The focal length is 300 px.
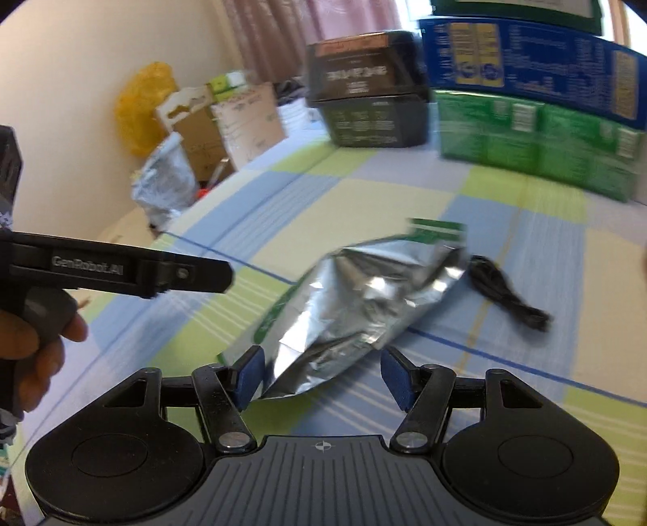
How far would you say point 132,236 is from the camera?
1.144m

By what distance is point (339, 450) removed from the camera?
55mm

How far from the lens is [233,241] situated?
329 millimetres

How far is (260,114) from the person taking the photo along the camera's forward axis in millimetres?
1103

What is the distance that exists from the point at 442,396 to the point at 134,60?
1888 millimetres

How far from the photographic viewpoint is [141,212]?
1311mm

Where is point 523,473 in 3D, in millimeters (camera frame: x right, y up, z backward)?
(39, -38, -40)

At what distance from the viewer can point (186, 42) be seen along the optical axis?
4.118 feet

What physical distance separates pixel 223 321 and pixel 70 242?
0.515 ft

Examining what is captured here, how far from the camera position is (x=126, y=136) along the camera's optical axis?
1147 millimetres

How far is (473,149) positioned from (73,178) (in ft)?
5.476

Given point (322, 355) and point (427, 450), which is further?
point (322, 355)

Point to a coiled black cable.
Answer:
(507, 297)

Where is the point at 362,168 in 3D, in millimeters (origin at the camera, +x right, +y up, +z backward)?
(52, 147, -377)

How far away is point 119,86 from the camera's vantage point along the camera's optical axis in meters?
1.074

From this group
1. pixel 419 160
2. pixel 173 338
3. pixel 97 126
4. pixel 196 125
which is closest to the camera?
pixel 173 338

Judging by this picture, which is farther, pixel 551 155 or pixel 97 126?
pixel 97 126

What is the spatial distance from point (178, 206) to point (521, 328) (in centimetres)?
109.5
